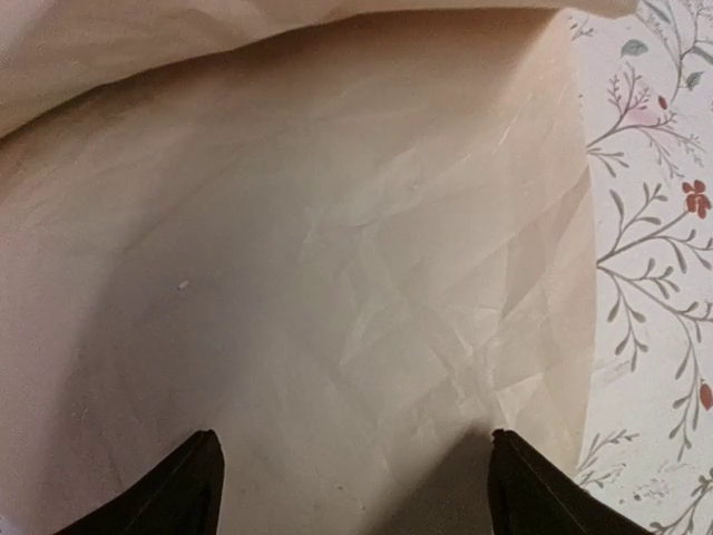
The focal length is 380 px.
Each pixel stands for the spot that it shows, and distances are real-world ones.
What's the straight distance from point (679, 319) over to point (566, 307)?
About 4.9cm.

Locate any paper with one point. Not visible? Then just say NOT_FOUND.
(335, 280)

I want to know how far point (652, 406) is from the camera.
It's roughly 9.1cm from the lens.

